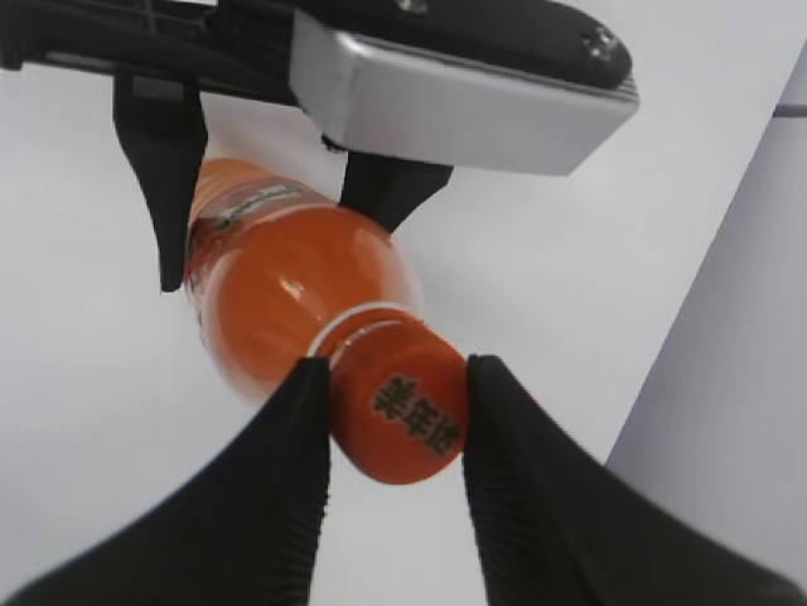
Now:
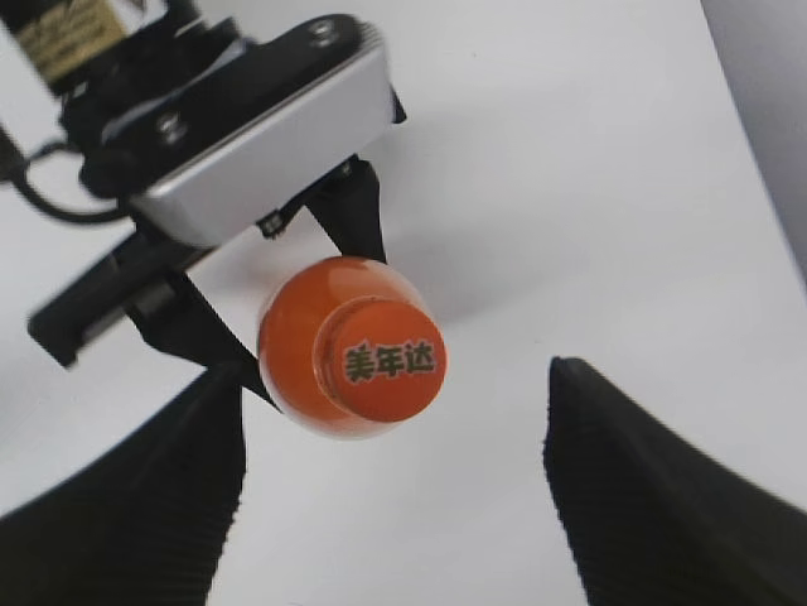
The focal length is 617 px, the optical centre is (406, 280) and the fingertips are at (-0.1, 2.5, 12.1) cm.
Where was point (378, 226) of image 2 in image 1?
[406, 216]
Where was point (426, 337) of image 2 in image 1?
[462, 418]
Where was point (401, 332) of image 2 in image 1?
[449, 401]
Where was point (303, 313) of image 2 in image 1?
[319, 258]
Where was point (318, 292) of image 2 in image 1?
[339, 245]
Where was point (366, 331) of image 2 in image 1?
[426, 373]
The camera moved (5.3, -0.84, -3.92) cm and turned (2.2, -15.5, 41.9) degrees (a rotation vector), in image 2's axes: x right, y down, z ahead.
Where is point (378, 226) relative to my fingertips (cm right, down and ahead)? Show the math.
Match in image 1: (406, 216)
Lens distortion: small
Corrected for the turn = (406, 216) rotated by (-2.2, 15.5, -41.9) degrees = (525, 194)
Parallax in x = 525 − 378 = 147 px
Pixels from centre = 525 − 406 = 119 px
Depth = (focal length × move right − pixels from centre × move ahead) / parallax = (617 × 5.3 − 119 × (-3.92)) / 147 = (3270.1 − (-466.48)) / 147 = 3736.58 / 147 = 25.4 cm
Right of the camera = (x − centre x) × depth / focal length = (378 − 406) × 25.4 / 617 = -1.2 cm
Down from the camera = (y − centre y) × depth / focal length = (226 − 280) × 25.4 / 617 = -2.2 cm
From the fingertips = (right, down, depth) − fingertips = (-1.2, -2.2, 25.4) − (-0.1, 2.5, 12.1) = (-1.1, -4.7, 13.3) cm
Would the fingertips close on that exact spot? no
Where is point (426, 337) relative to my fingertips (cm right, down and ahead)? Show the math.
Match in image 1: (462, 418)
Lens distortion: small
Corrected for the turn = (462, 418) rotated by (-2.2, 15.5, -41.9) degrees = (722, 312)
Parallax in x = 722 − 426 = 296 px
Pixels from centre = 722 − 406 = 316 px
Depth = (focal length × move right − pixels from centre × move ahead) / parallax = (617 × 5.3 − 316 × (-3.92)) / 296 = (3270.1 − (-1238.72)) / 296 = 4508.82 / 296 = 15.2 cm
Right of the camera = (x − centre x) × depth / focal length = (426 − 406) × 15.2 / 617 = 0.5 cm
Down from the camera = (y − centre y) × depth / focal length = (337 − 280) × 15.2 / 617 = 1.4 cm
From the fingertips = (right, down, depth) − fingertips = (0.5, 1.4, 15.2) − (-0.1, 2.5, 12.1) = (0.6, -1.1, 3.1) cm
Would the fingertips close on that exact spot? no
